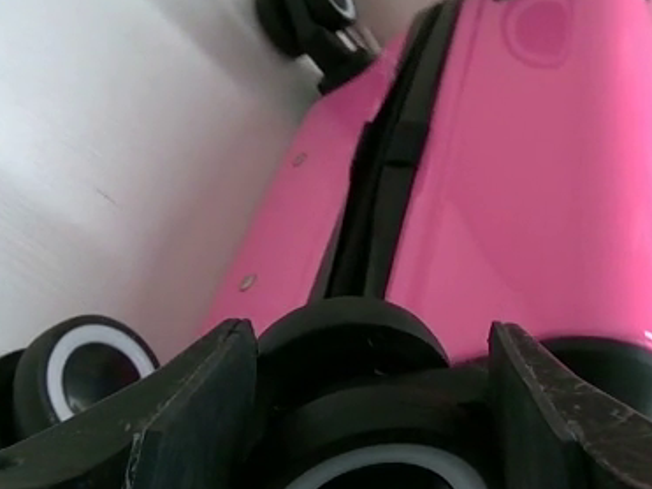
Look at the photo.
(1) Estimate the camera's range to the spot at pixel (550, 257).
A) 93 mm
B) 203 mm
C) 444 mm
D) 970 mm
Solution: B
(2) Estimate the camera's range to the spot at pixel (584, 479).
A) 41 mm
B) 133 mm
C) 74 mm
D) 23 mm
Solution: C
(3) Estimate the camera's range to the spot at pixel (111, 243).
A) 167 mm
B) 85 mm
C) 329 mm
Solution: C
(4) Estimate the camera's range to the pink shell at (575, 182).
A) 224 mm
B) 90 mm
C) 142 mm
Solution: A
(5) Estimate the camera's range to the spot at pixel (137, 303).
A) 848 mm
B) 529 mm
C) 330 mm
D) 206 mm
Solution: C
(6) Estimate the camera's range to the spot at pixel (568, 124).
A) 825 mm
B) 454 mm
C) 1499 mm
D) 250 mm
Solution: D
